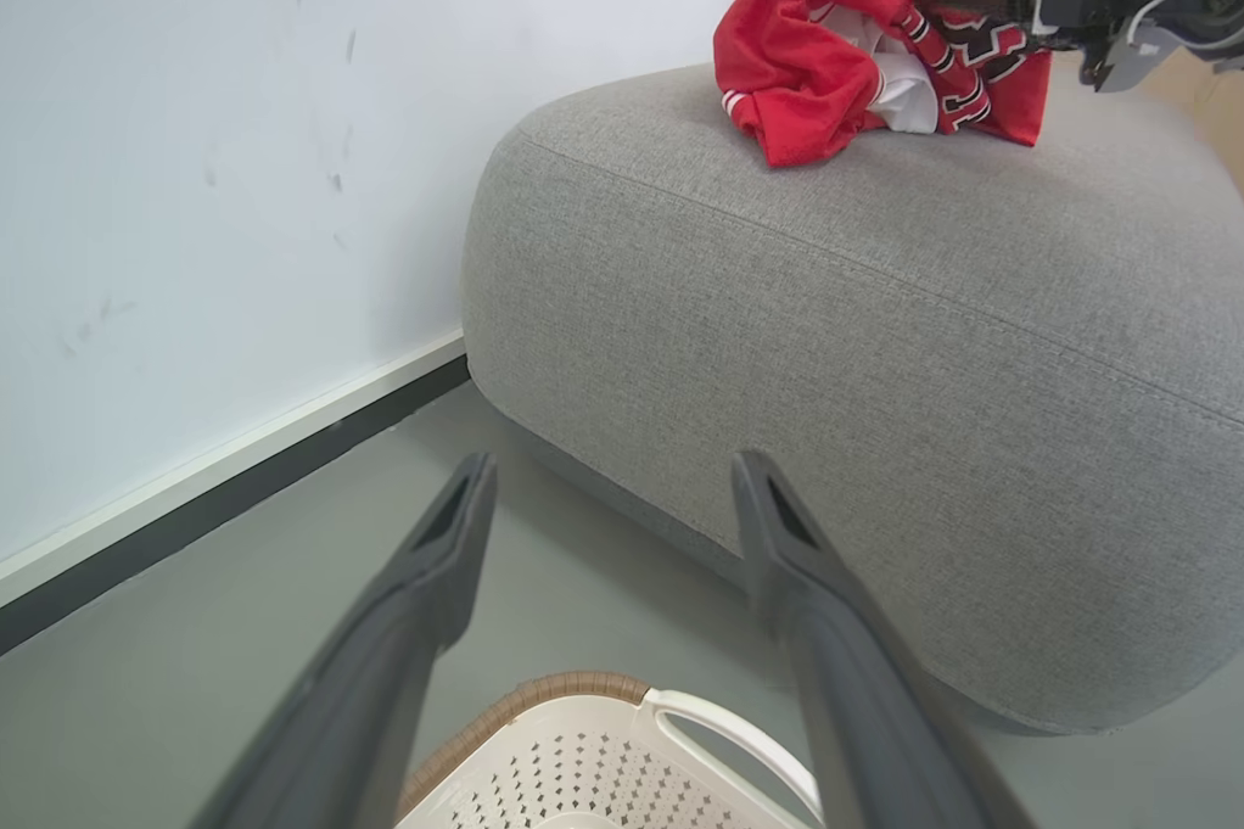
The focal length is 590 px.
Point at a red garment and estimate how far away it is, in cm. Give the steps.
Location: (801, 84)
Endpoints: (716, 76), (1048, 76)
Span in the image = 1048 − 716 = 332 px
True span ≈ 20.5 cm
Depth = focal length × true span ÷ span in the image = 590 × 20.5 ÷ 332 = 36.4 cm
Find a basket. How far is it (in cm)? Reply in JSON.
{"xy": [575, 778], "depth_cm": 33.8}
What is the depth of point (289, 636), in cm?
43.5
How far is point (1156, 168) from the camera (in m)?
0.385
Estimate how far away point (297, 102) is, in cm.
39.4
